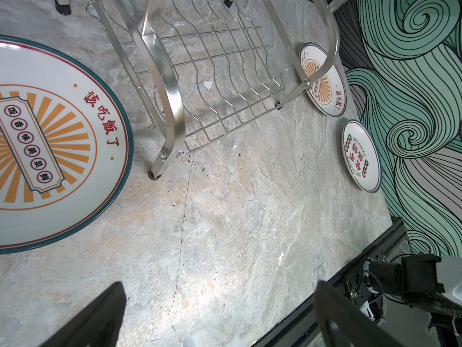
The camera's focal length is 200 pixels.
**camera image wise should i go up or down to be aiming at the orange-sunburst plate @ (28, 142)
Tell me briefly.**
Direction: up.

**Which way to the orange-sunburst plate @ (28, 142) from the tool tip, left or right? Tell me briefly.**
The orange-sunburst plate @ (28, 142)? left.

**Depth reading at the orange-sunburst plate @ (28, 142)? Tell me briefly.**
The depth is 20.7 cm.

